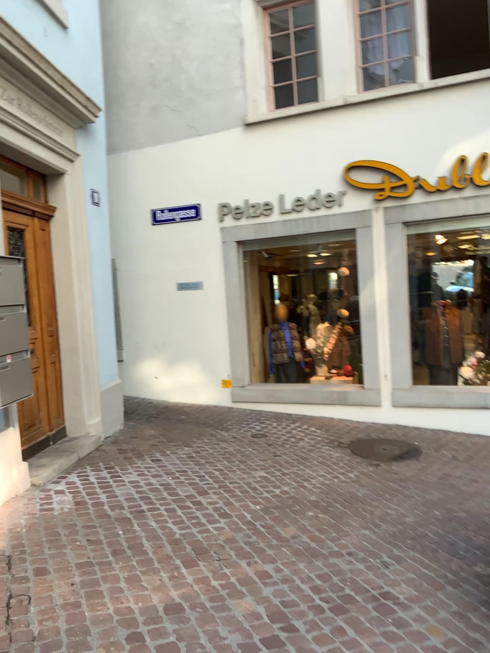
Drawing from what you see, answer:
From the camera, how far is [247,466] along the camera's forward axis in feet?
15.6

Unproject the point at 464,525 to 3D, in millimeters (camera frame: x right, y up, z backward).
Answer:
(1501, -1381, -3756)

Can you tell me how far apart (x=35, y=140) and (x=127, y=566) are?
328cm

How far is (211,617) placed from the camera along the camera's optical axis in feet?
8.18

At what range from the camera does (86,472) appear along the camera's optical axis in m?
4.35

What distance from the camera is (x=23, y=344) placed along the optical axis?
3.56 metres

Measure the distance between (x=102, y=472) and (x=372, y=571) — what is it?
230cm

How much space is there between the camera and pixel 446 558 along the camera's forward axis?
10.6 feet

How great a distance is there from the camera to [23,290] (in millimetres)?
3600

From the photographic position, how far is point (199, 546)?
10.5 ft

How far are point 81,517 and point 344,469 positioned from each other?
2368 millimetres

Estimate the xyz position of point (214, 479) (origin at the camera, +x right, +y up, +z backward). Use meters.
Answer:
(-0.25, -1.24, -4.38)

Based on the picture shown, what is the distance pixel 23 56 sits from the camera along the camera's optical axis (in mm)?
4066

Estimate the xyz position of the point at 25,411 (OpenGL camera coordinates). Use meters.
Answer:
(-1.84, -0.72, -4.55)

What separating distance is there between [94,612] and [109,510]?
1.18 metres

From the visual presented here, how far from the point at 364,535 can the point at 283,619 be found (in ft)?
3.73

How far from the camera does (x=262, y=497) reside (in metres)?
4.05
